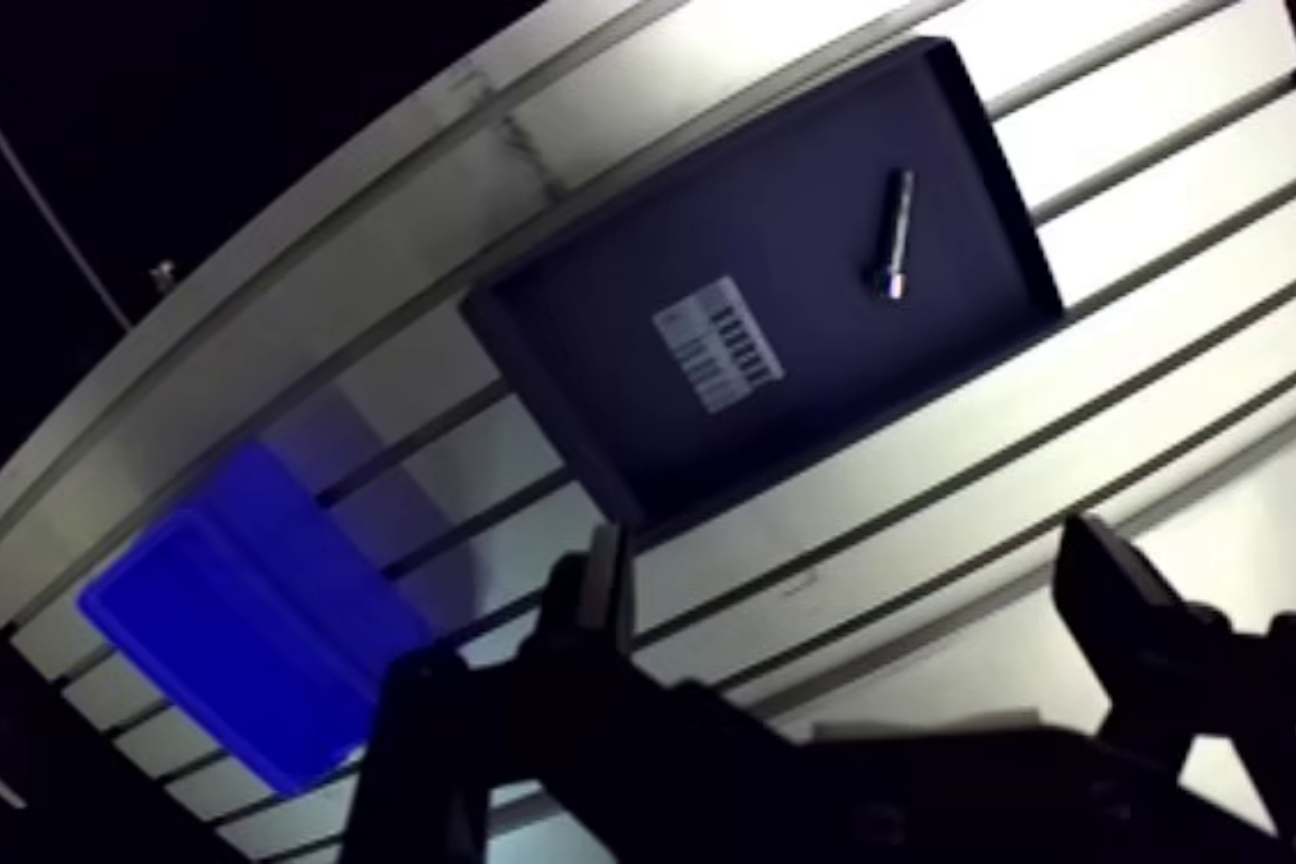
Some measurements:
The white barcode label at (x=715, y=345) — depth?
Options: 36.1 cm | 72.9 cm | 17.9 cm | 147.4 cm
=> 36.1 cm
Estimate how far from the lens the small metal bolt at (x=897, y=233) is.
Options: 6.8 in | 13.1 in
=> 13.1 in
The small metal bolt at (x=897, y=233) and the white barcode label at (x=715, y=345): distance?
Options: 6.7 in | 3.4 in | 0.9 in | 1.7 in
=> 3.4 in
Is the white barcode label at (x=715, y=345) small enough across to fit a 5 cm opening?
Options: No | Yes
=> Yes
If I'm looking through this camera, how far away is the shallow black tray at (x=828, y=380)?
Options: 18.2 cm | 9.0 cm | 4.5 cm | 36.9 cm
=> 36.9 cm
